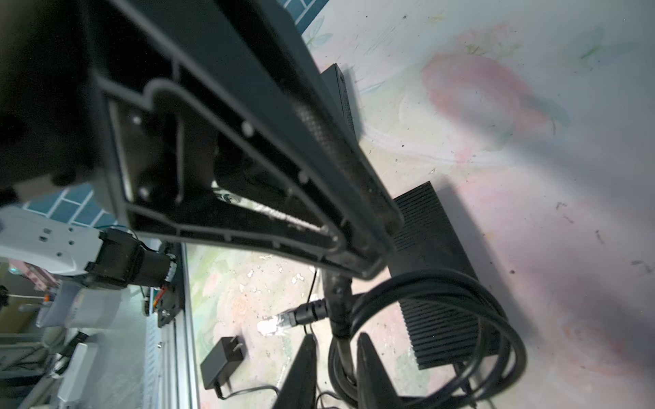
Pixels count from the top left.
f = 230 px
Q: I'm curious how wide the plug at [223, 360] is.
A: That'd be about 4.0 cm.
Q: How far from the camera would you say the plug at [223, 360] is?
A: I'd say 29.2 cm.
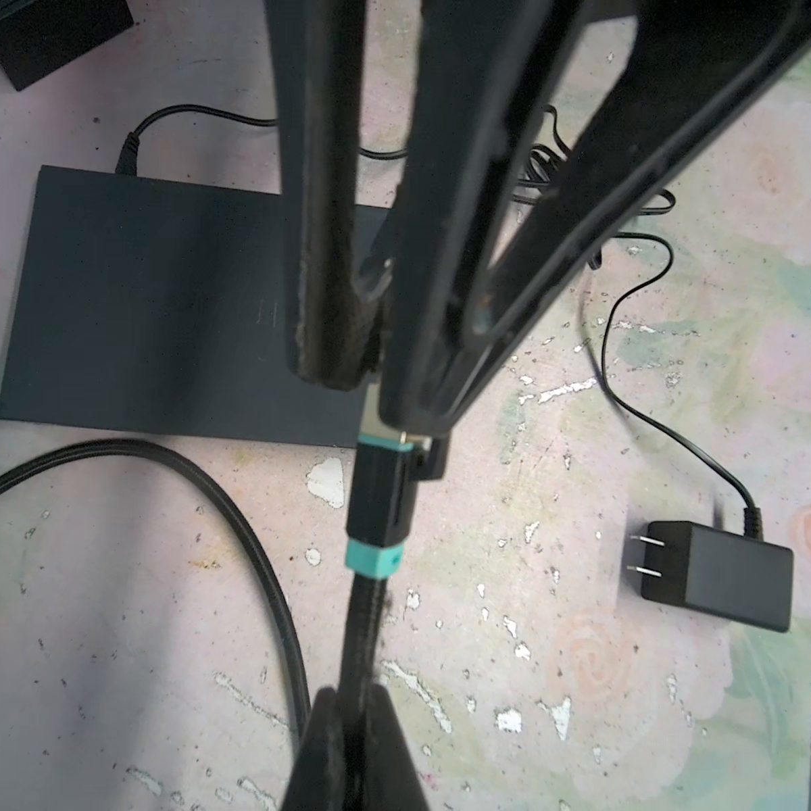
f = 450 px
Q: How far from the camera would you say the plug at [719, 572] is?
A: I'd say 19.1 cm.
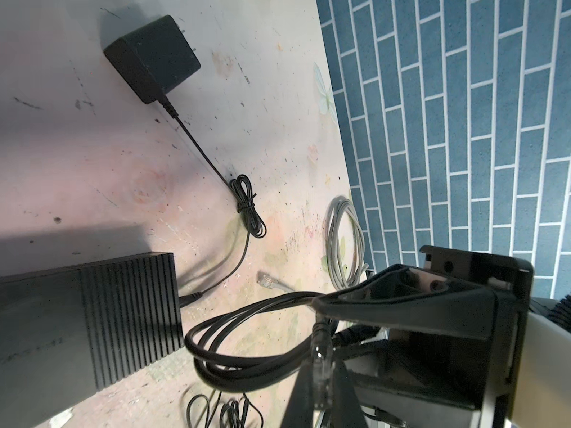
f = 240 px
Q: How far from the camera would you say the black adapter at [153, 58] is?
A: I'd say 16.6 cm.
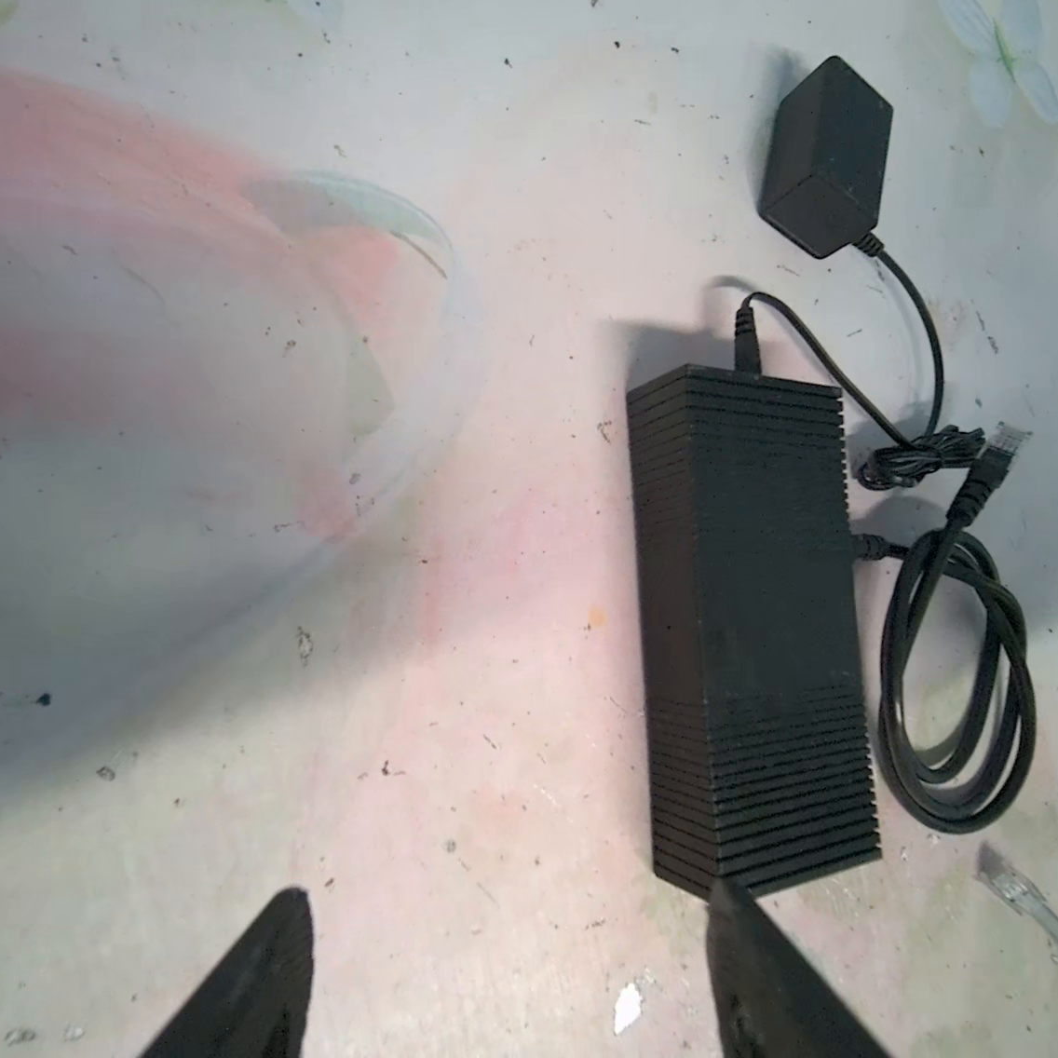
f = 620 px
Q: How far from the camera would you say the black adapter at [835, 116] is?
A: I'd say 22.3 cm.
